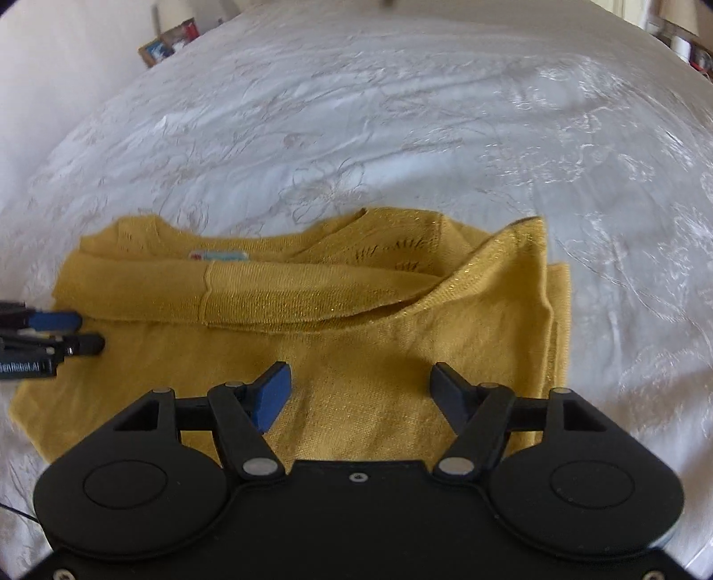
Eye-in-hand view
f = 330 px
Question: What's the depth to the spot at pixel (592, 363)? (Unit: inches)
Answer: 5.3 in

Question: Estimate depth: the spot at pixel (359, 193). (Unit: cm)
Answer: 22.0 cm

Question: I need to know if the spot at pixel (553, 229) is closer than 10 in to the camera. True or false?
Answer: true

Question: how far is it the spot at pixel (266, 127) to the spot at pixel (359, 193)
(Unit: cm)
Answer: 17.2 cm

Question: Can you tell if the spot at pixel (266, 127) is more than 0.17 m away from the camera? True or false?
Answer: true

